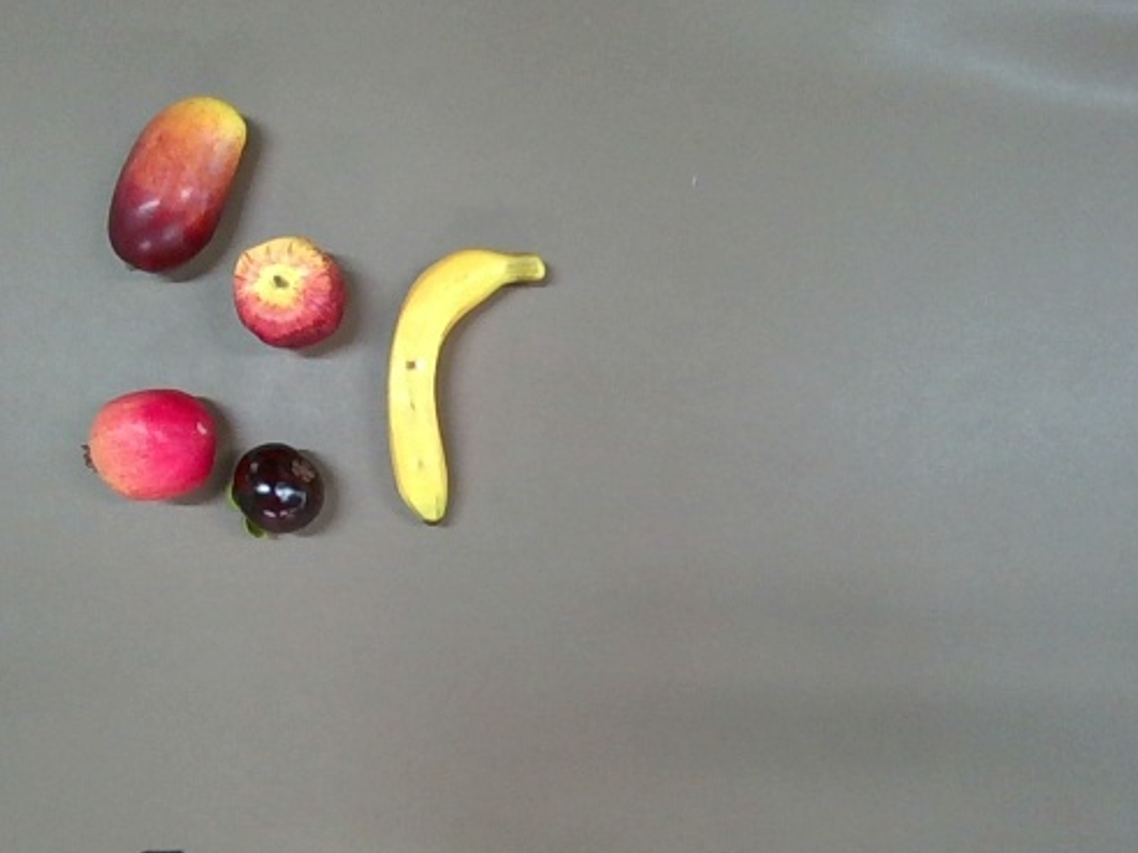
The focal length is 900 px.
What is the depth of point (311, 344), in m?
0.628
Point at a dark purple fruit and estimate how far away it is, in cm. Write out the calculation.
Position in the image: (276, 492)
Opposite edges: (230, 489), (323, 489)
Apparent size = 323 - 230 = 93 px
Real size ≈ 6.0 cm
Depth = focal length · real size / apparent size = 900 · 6.0 / 93 = 58.1 cm
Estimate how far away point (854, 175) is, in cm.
60.5
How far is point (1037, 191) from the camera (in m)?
0.603
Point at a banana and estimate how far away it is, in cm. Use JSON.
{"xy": [462, 279], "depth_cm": 58.7}
